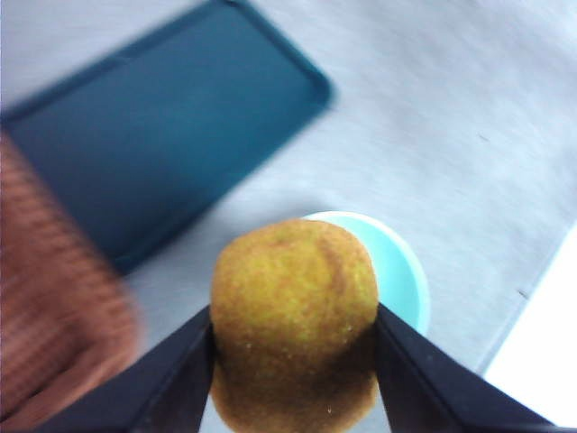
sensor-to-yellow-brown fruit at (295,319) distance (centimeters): 10.3
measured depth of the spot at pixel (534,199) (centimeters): 41.3
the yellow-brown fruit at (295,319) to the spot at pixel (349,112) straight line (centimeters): 32.6
